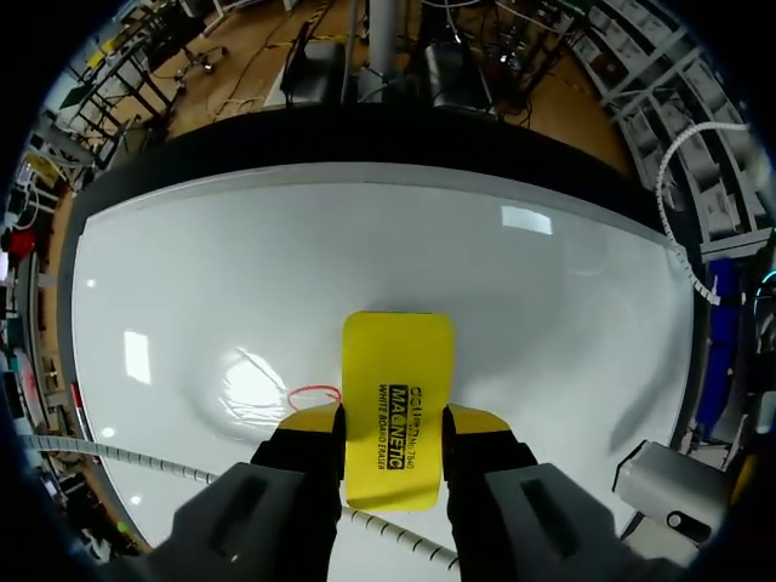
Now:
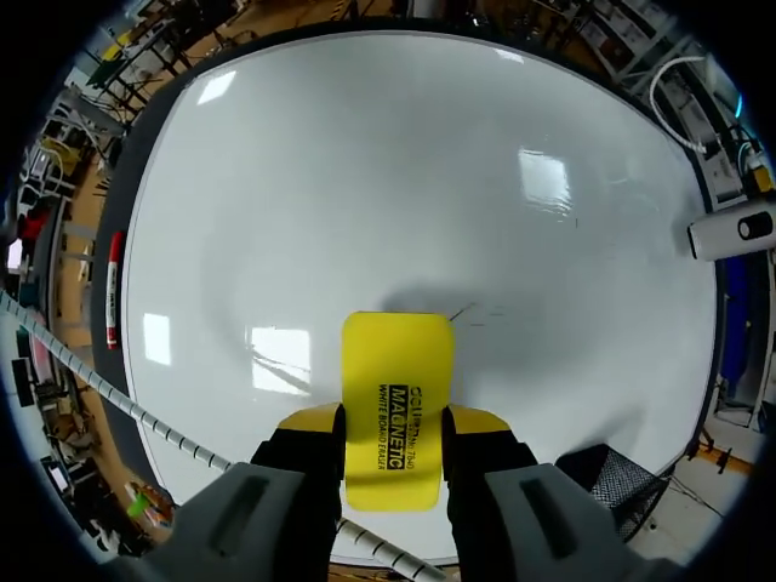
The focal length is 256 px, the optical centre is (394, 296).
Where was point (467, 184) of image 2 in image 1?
hidden
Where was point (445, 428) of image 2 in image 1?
on the gripper
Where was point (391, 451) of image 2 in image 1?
moved
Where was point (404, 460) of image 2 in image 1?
moved
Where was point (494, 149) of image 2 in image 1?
hidden
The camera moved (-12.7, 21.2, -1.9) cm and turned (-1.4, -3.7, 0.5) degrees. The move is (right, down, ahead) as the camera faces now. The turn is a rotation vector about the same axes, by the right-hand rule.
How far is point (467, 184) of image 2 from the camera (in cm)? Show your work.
Same point in image 1: hidden, so can't triangulate
Estimated depth ≈ 16.4 cm
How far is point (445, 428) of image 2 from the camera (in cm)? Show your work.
Same point in image 1: it moves with the camera, so can't triangulate
Estimated depth ≈ 8.9 cm
